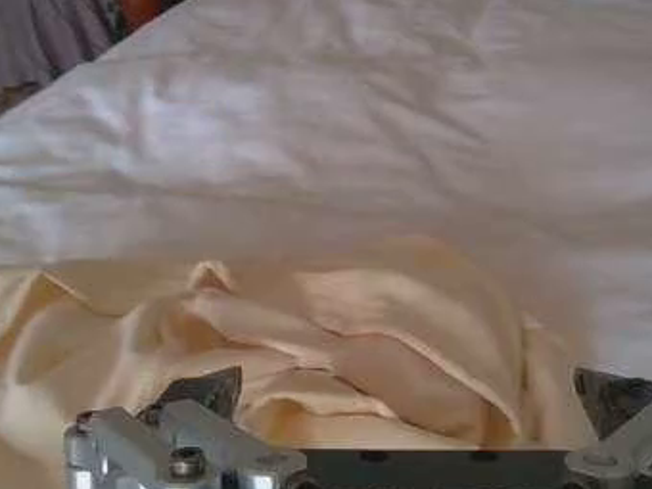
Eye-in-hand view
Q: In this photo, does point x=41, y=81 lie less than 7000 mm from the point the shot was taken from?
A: yes
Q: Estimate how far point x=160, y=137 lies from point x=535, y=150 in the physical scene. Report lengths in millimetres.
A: around 366 mm
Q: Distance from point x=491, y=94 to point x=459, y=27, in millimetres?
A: around 206 mm
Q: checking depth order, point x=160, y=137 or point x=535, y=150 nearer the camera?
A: point x=535, y=150
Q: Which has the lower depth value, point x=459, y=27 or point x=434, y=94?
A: point x=434, y=94
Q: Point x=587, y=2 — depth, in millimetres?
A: around 927 mm
